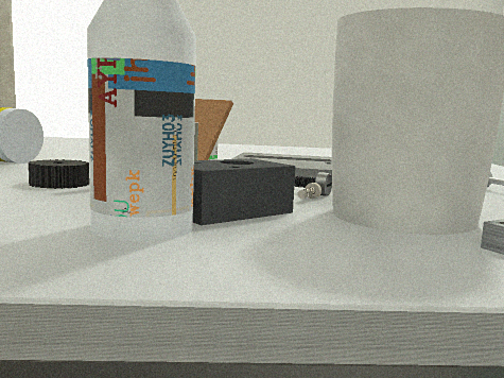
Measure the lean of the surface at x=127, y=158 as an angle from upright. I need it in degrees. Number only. 0
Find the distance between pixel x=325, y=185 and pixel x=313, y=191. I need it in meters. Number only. 0.02
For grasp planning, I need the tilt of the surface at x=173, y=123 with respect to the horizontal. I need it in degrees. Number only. 90
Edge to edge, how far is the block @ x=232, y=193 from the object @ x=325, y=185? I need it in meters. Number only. 0.07
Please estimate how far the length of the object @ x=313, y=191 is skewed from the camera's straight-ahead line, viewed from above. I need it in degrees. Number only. 28
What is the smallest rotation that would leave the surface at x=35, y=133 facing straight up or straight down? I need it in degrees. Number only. 90
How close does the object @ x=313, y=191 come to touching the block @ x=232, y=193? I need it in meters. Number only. 0.04
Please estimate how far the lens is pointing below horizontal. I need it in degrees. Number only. 9
